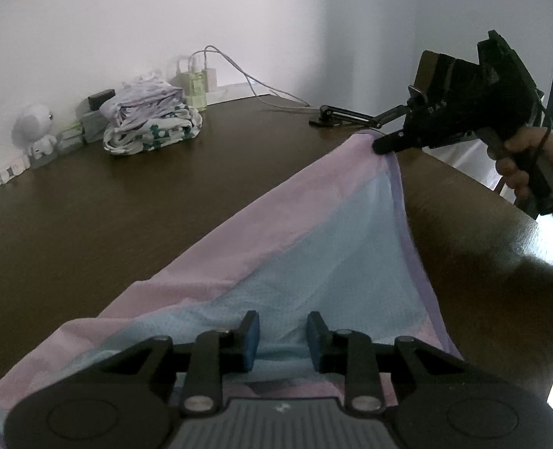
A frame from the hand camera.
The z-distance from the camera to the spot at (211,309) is 16.4 centimetres.
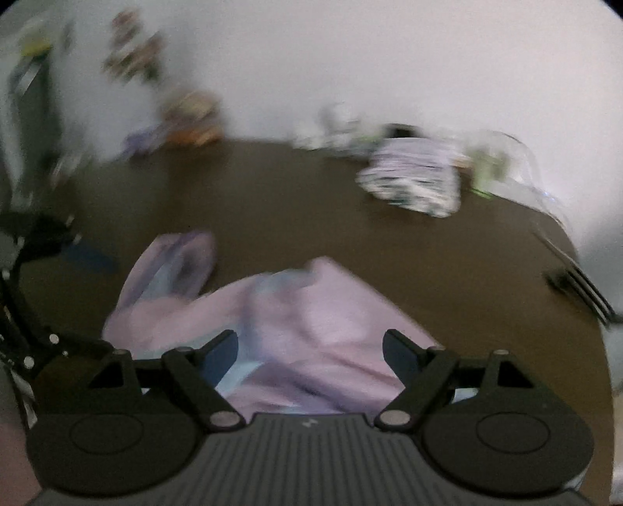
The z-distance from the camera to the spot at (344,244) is 35.6 centimetres.
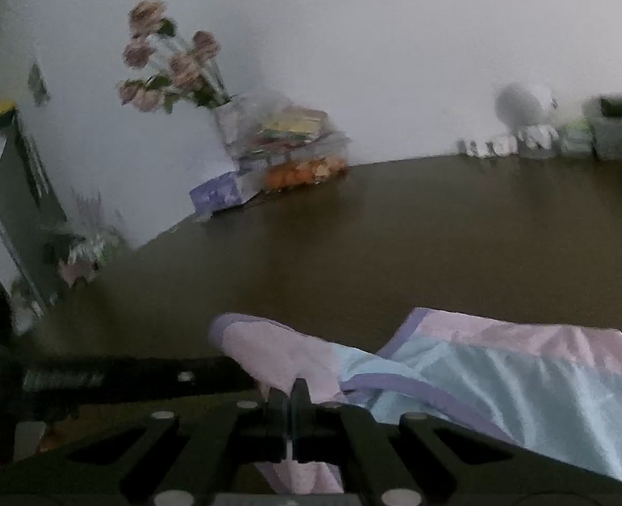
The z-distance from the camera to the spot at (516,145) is 61.5 centimetres.
